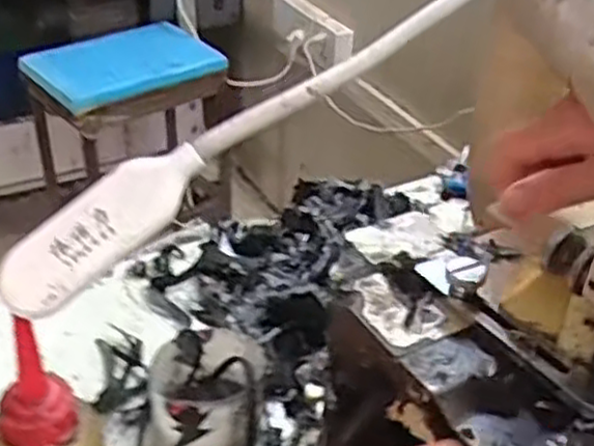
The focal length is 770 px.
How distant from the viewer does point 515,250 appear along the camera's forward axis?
0.411 meters

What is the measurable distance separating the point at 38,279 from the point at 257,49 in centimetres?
142.6

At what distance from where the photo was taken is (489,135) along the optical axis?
460 mm

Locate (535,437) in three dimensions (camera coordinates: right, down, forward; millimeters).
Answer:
(99, 89, 319)

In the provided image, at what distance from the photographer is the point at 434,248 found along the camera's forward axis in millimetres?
421

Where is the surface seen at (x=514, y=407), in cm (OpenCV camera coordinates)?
(9.4, 7.9, 33.3)

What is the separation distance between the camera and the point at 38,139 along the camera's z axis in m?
1.547

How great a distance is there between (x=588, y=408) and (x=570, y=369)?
0.076 ft

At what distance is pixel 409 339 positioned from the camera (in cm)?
36.3

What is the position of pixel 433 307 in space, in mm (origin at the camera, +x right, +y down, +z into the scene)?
(67, 41, 376)

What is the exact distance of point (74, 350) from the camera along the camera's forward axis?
1.754 ft

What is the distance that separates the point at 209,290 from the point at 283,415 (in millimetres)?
122

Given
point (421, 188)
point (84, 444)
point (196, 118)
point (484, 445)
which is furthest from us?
point (196, 118)

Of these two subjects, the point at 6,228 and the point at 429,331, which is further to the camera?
the point at 6,228

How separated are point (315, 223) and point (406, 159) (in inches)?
28.66

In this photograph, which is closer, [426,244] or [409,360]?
[409,360]

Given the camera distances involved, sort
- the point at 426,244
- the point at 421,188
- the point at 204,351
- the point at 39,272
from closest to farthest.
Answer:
the point at 39,272 < the point at 426,244 < the point at 204,351 < the point at 421,188

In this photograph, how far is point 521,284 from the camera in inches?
13.83

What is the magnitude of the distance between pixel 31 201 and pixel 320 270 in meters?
1.314

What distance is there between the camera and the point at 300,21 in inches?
56.95

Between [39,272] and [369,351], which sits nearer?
[39,272]

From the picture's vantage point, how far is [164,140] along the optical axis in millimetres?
1659

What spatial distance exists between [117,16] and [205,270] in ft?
3.577
